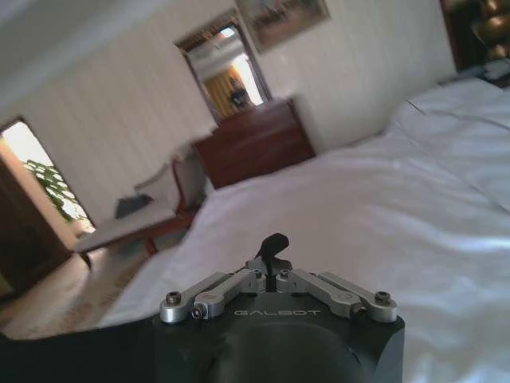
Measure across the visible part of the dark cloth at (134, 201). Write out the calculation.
Physical size ≈ 41.7 cm
Edges: (116, 211), (147, 195)
Size in the image = √((147 − 116)² + (211 − 195)²) = 35 px
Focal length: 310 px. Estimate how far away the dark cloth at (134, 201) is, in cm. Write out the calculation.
Distance = focal length × physical size ÷ size in the image = 310 × 41.7 ÷ 35 = 369.3 cm
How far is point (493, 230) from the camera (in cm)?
63.3
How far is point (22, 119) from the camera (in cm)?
405.2
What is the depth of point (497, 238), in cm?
60.8
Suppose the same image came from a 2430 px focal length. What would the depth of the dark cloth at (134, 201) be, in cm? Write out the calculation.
Distance = focal length × physical size ÷ size in the image = 2430 × 41.7 ÷ 35 = 2895.2 cm
